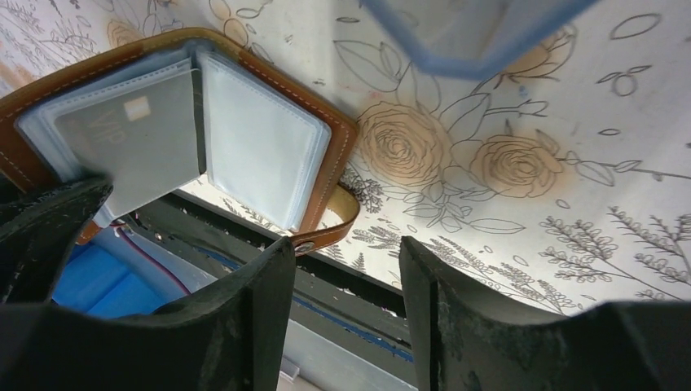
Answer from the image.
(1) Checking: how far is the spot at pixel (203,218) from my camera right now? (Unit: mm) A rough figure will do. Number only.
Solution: 302
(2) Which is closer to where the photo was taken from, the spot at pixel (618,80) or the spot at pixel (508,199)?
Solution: spot at pixel (618,80)
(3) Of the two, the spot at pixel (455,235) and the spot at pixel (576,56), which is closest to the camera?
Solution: spot at pixel (576,56)
